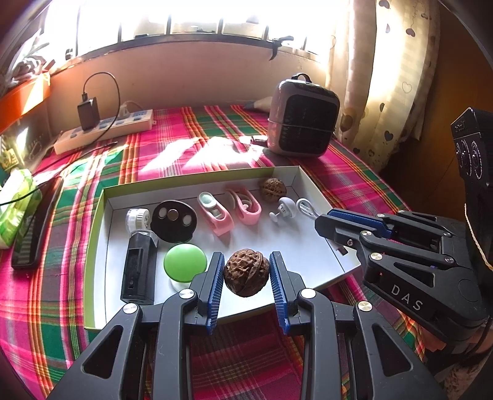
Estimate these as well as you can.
Dragging both straight at the camera, does the grey fan heater reach it after the green button at (184, 262)? Format: JSON
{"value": "yes"}
Would the grey fan heater need a longer hook than the black disc to pull it in to the camera? Format: JSON
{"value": "yes"}
A robot must reject the incorrect claim about distance to the camera. Which does it reject: the black disc is nearer or the brown walnut is nearer? Format: JSON
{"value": "the black disc is nearer"}
Going from the bottom of the image toward the top, which do you get to later: the power strip or the brown walnut? Format: JSON
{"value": "the power strip"}
Turn the picture upside down. Is the black disc now to the right or left of the grey fan heater? Format: JSON
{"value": "right"}
After rotating the image a quarter turn to the right, would the power strip sit below or above the grey fan heater? Format: JSON
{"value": "above"}
